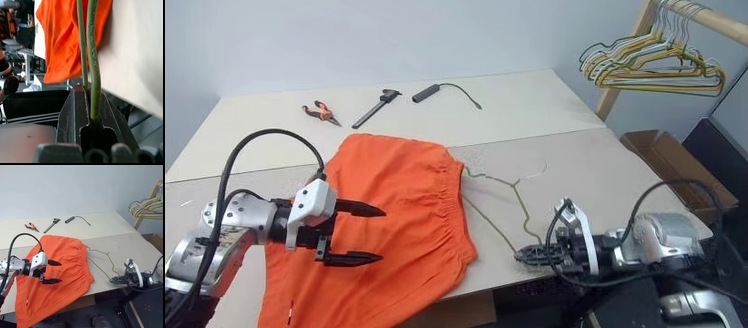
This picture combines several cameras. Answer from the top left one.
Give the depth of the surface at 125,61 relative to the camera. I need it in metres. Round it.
0.16
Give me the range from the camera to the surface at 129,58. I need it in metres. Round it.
0.15
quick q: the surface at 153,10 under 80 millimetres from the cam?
nope
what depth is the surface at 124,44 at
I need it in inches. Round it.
6
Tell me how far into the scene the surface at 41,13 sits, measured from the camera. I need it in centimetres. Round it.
40
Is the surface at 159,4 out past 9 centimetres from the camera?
yep
